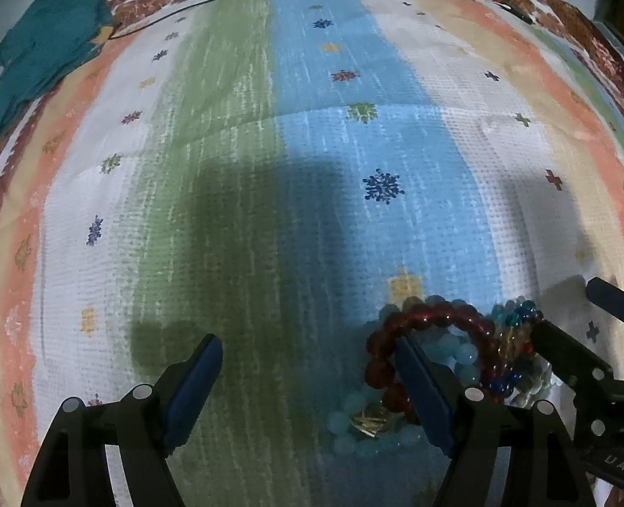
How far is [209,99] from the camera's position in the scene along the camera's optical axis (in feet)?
0.60

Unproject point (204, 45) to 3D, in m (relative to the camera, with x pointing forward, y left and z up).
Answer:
(0.219, 0.115, 0.228)

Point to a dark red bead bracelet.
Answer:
(433, 316)

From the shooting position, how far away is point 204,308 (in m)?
0.13

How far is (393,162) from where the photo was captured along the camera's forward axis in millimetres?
152

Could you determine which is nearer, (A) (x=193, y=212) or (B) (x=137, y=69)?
(A) (x=193, y=212)

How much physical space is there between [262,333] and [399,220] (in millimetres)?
90

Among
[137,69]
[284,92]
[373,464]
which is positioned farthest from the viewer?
[137,69]

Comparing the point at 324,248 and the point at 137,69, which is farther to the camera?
the point at 137,69

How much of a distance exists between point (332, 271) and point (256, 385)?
6.6 centimetres

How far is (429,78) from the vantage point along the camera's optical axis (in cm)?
18.0

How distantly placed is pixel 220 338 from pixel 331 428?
0.221 feet

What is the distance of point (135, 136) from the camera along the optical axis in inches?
6.85

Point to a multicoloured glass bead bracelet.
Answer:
[512, 326]

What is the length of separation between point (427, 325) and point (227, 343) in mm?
96

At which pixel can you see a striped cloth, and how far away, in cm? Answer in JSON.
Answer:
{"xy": [260, 174], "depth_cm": 15.3}

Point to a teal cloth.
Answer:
[44,57]

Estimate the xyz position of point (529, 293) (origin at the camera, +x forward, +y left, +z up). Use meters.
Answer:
(0.121, -0.126, -0.021)

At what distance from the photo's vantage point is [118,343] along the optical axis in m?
0.12

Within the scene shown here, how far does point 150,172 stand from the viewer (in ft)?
0.52

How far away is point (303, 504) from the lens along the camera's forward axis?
9.0cm
